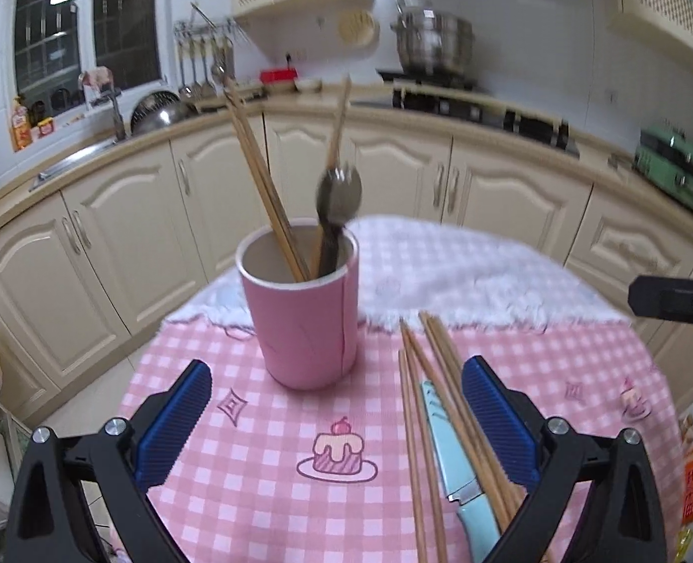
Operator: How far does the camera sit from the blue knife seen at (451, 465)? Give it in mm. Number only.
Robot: 180
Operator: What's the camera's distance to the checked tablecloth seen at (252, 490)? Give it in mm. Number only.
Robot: 168
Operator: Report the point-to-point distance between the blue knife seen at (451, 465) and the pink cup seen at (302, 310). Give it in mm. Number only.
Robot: 152
